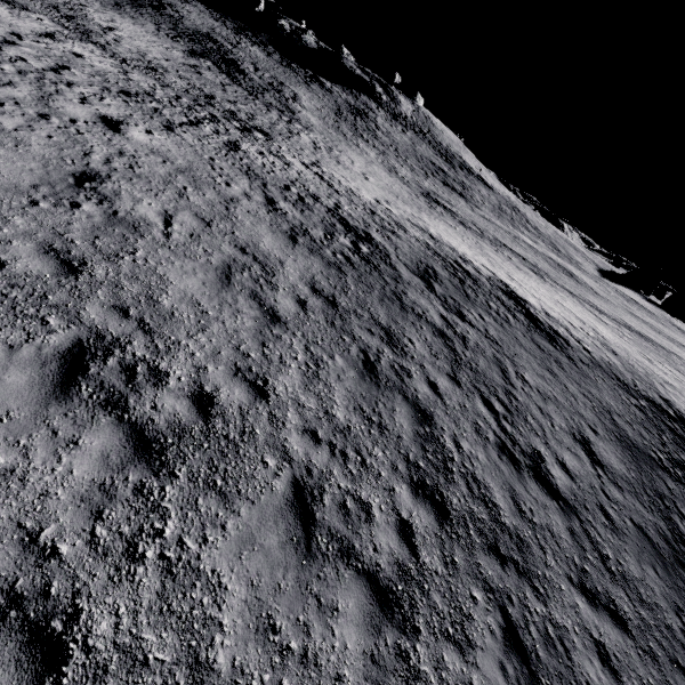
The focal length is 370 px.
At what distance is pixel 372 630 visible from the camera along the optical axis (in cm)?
494

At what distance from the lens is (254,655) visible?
419cm

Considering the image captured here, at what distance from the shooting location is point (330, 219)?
50.6 feet

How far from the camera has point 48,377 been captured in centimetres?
528

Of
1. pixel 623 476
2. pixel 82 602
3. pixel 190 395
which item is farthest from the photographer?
pixel 623 476

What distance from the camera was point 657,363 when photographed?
22922 mm

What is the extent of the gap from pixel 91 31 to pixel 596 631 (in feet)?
127

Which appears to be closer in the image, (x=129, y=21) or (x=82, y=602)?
(x=82, y=602)

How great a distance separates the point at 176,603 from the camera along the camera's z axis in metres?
4.20

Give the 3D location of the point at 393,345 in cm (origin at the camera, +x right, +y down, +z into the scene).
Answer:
(142, 7, 1014)

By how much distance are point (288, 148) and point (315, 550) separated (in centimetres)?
2445

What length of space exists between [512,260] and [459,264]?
14338 millimetres

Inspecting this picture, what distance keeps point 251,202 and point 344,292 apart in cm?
497

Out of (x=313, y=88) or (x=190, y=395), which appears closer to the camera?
(x=190, y=395)

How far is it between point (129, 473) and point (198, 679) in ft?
8.16

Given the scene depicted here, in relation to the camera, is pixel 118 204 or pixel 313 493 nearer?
pixel 313 493

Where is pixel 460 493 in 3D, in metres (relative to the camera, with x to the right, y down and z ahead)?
(2.43, 3.10, 7.41)

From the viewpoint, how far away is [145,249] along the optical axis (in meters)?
8.22

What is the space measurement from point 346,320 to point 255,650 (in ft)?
23.6

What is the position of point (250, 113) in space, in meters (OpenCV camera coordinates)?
(-6.94, -17.36, 28.04)

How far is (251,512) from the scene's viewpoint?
5.29 metres

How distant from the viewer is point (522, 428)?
10047mm

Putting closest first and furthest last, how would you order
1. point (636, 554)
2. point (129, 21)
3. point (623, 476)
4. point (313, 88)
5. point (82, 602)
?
point (82, 602) → point (636, 554) → point (623, 476) → point (129, 21) → point (313, 88)
